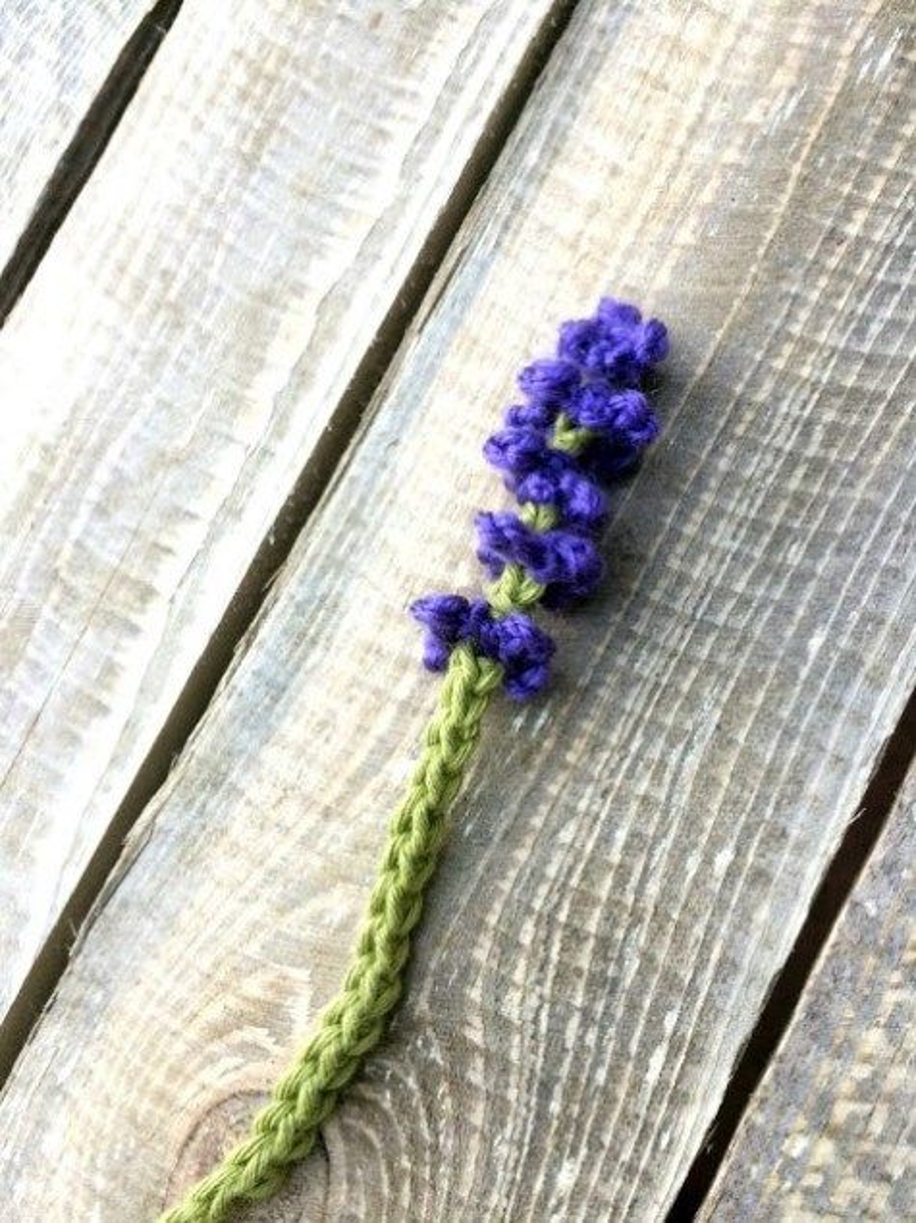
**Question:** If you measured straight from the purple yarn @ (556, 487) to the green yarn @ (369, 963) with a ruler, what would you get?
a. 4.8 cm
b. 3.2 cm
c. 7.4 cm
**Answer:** c.

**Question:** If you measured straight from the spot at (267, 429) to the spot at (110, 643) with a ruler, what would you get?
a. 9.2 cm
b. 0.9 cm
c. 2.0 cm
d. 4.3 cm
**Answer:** d.

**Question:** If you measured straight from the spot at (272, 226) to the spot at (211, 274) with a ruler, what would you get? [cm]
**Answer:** 1.3 cm

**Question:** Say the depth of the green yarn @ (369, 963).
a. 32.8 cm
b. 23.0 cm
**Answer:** a.

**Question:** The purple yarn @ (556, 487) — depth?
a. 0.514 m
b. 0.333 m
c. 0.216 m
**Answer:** b.

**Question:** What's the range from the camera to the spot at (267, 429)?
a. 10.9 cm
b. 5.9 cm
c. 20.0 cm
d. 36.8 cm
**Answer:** d.

